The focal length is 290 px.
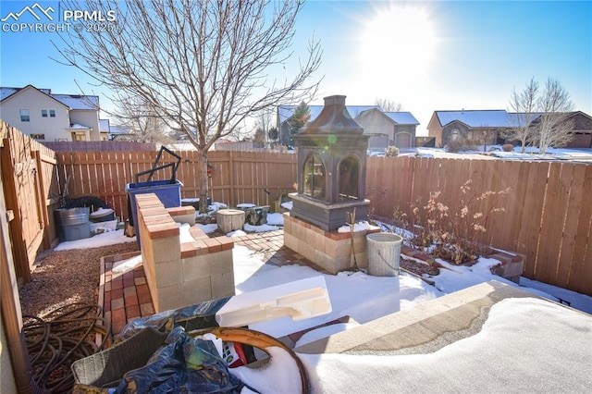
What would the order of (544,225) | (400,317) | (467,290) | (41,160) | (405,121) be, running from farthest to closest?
(405,121) → (41,160) → (544,225) → (467,290) → (400,317)

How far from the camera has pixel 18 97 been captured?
24.2 metres

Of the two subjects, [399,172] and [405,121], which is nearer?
[399,172]

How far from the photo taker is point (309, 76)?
6.27 metres

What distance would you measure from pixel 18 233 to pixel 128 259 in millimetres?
1172

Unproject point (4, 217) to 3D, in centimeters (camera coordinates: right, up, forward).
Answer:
(-145, -10, 143)

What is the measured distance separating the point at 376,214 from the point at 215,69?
15.8ft

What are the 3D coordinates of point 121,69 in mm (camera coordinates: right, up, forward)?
(-3391, 2474, 5609)

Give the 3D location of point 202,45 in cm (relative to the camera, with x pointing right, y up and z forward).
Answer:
(-190, 306, 584)

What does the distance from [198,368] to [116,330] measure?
1686 millimetres

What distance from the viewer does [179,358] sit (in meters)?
1.09

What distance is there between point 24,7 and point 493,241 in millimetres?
8636

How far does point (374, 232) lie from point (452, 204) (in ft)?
7.21

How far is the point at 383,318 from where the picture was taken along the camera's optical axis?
1965mm

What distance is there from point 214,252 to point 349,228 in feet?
6.75

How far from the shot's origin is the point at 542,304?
1885 millimetres

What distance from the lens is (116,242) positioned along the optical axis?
4902 millimetres

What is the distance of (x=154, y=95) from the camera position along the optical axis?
6.20 metres

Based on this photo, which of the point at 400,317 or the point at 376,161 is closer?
the point at 400,317

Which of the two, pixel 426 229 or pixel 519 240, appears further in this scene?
pixel 426 229

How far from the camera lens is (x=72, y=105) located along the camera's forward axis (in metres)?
26.6

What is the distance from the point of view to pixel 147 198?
365 centimetres

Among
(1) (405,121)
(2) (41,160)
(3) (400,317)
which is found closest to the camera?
(3) (400,317)
